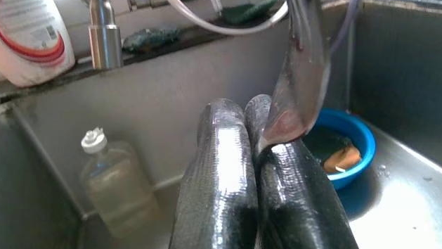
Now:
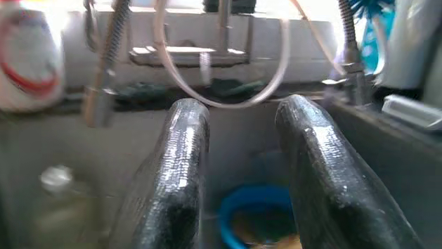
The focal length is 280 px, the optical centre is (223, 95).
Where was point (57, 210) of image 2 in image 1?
[104, 170]
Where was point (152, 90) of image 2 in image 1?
[163, 32]
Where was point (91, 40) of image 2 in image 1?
out of view
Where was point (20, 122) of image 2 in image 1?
[40, 94]
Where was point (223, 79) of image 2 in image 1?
[236, 5]
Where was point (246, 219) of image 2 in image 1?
hidden
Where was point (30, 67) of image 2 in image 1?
[31, 35]
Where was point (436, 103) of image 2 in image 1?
out of view
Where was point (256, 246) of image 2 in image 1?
hidden
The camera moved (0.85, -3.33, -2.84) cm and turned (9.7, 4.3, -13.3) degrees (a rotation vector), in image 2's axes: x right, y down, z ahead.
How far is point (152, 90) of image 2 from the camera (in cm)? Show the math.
In image 1: (163, 32)
Lens distortion: small
Without the rotation = (163, 32) rotated by (-9.7, -4.3, 13.3) degrees = (153, 65)
Parallax in y = 65 - 90 = -25 px
Pixels from centre = 65 - 95 = -30 px
Depth = (focal length * move down - pixels from centre * move ahead) / parallax = (280 * (-3.33) - (-30) * (-2.84)) / (-25) = (-932.4 - 85.2) / (-25) = -1017.6 / (-25) = 40.7 cm
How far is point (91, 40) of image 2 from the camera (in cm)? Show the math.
In image 1: out of view, so can't triangulate
Depth by eye ~ 40.5 cm
